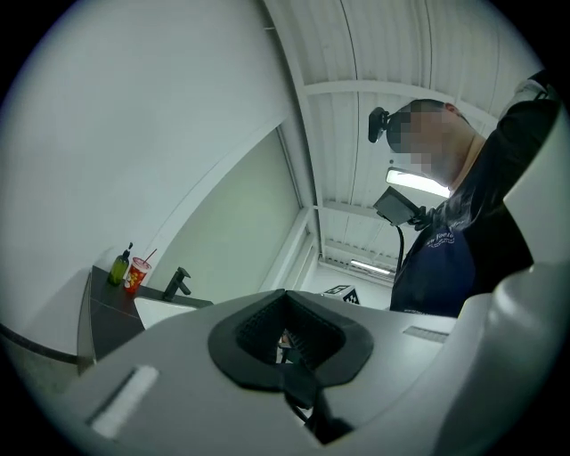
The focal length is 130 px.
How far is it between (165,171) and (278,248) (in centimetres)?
174.2

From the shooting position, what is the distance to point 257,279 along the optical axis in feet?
5.663

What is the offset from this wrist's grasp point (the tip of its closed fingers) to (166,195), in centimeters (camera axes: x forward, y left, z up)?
(40.9, 57.2, 20.2)

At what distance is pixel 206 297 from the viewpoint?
1010 mm

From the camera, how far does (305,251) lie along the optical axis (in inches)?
120.46

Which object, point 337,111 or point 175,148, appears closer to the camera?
point 175,148

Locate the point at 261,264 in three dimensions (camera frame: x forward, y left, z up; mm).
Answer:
(1720, 289, -509)

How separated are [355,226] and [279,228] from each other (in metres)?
1.795

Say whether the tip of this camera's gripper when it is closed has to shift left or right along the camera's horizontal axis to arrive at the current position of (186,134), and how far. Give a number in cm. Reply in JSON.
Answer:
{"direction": "left", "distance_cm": 49.2}

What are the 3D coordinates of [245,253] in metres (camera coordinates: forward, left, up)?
(1.377, 0.401, -0.286)

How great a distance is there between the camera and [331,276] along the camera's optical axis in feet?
14.559

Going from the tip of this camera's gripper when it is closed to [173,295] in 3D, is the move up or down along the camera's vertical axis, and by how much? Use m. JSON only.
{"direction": "down", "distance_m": 0.297}

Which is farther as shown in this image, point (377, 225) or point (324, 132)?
point (377, 225)

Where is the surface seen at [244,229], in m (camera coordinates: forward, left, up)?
(1.284, 0.379, -0.029)

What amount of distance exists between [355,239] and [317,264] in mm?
2077

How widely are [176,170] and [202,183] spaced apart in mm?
162

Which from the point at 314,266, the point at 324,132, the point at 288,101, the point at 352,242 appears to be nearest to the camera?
the point at 288,101

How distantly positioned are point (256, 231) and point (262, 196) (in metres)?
0.383

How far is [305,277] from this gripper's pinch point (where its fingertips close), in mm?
3694

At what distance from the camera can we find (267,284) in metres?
1.856

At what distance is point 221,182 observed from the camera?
925mm

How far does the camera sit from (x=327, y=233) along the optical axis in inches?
139.10

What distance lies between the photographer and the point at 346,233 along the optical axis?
3.094 meters

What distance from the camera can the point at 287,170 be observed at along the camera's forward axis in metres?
1.727

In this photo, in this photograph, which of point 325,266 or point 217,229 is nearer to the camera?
point 217,229

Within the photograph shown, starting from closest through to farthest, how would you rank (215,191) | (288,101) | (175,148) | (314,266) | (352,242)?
(175,148)
(215,191)
(288,101)
(352,242)
(314,266)

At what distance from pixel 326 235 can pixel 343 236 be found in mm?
501
